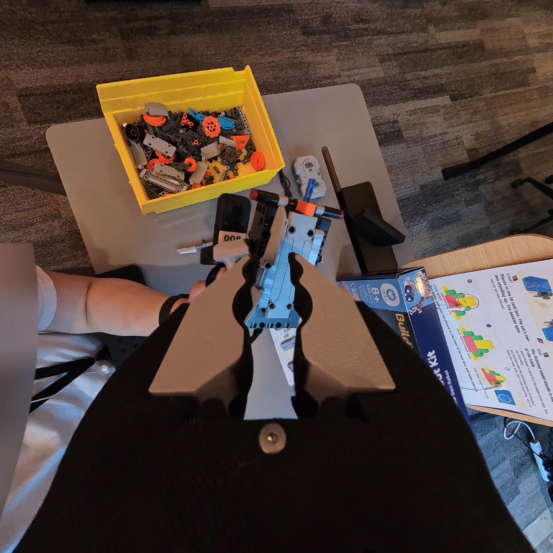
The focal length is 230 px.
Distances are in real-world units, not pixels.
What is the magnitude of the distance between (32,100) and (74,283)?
4.358 feet

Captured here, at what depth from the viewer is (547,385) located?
37.3 centimetres

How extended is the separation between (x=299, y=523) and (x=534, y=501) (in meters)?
2.935

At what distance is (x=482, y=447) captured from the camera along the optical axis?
1.589m

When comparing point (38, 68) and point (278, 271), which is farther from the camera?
point (38, 68)

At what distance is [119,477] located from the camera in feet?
0.146

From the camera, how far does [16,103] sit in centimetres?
104.3

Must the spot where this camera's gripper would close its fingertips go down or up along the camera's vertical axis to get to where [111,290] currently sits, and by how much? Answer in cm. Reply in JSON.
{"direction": "down", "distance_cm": 3.6}

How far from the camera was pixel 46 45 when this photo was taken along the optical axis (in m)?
1.086

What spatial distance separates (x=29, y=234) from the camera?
3.385ft

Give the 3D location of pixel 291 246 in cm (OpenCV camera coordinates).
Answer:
(1.1, -2.3, 17.6)

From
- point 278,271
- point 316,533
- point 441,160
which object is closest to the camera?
point 316,533

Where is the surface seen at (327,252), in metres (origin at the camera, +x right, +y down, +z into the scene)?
(0.132, -0.062, 0.597)

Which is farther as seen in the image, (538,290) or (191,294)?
(538,290)

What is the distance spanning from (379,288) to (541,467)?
2.476m

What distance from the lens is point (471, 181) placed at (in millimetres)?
1674

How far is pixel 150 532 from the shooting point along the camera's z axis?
1.52 inches

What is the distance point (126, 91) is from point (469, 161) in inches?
84.35

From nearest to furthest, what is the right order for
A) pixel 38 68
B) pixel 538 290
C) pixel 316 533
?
1. pixel 316 533
2. pixel 538 290
3. pixel 38 68

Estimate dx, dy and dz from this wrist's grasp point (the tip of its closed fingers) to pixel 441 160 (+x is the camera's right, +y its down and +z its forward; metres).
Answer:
(1.151, -0.795, 1.464)

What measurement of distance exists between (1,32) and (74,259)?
1.069 m

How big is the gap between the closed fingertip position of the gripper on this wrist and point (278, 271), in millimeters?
29

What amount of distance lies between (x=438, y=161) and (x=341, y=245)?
155.7cm

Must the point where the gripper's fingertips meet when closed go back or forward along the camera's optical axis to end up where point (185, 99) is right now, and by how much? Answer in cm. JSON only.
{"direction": "forward", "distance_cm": 32.3}

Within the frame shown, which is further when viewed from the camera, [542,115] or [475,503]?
[542,115]

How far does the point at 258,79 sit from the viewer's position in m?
1.331

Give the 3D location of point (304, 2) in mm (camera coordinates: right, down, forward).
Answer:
(169, -1682, 1424)
